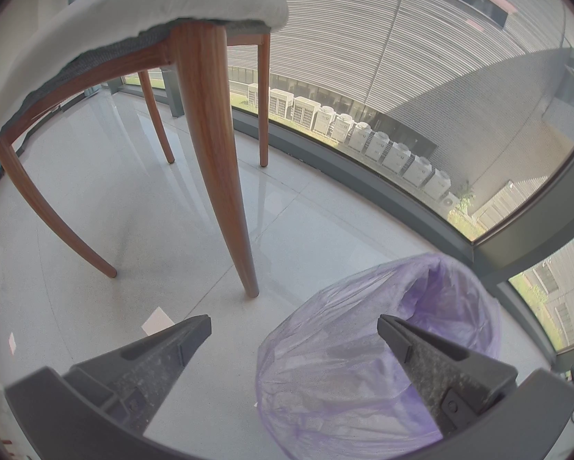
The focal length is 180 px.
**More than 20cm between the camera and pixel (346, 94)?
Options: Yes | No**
Yes

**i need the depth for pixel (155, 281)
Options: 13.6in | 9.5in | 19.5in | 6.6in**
13.6in

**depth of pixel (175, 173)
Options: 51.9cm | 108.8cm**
51.9cm

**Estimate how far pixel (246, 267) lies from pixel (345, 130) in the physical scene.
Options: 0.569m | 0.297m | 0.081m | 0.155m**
0.569m

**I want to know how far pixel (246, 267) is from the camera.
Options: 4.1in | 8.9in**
8.9in

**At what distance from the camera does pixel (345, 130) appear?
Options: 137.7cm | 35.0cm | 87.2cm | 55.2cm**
55.2cm

